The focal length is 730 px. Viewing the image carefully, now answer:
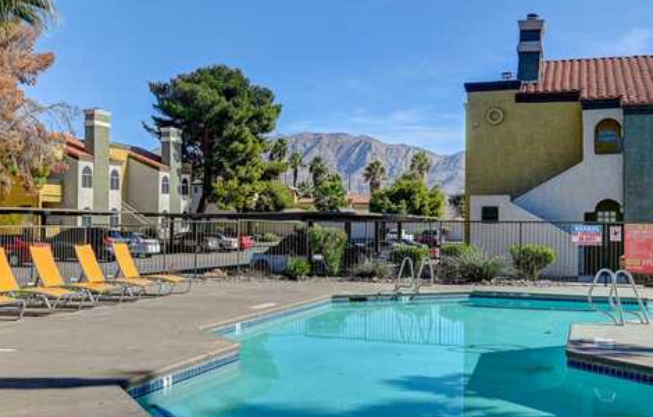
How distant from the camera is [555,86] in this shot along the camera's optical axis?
88.8ft

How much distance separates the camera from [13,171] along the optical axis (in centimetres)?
3784

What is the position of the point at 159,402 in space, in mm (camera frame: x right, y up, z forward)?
(-1718, -1989, 7369)

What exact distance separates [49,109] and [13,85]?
90.9 inches

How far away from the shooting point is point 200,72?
56101mm

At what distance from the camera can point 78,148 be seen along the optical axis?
4709 centimetres

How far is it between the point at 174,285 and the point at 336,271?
18.9ft

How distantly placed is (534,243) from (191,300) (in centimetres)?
1329

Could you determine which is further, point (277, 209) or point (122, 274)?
point (277, 209)

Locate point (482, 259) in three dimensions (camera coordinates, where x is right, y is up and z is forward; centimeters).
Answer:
(445, -145, 2098)

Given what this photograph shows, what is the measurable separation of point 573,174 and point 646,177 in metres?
2.26

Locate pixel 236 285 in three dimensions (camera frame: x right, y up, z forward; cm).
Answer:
(-233, -200, 1875)

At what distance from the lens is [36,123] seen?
33.8m

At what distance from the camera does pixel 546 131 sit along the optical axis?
2651cm

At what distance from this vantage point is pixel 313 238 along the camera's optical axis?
2236 centimetres

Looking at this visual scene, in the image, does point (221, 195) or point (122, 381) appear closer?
point (122, 381)

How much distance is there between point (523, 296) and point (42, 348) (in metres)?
12.5

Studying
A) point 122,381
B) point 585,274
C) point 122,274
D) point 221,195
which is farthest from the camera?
point 221,195

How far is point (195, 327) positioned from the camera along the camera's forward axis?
1078cm

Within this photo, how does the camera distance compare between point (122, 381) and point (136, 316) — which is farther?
point (136, 316)

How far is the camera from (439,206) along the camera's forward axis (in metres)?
62.5

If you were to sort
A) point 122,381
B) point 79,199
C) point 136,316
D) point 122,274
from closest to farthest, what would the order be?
point 122,381 < point 136,316 < point 122,274 < point 79,199

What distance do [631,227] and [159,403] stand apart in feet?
56.0
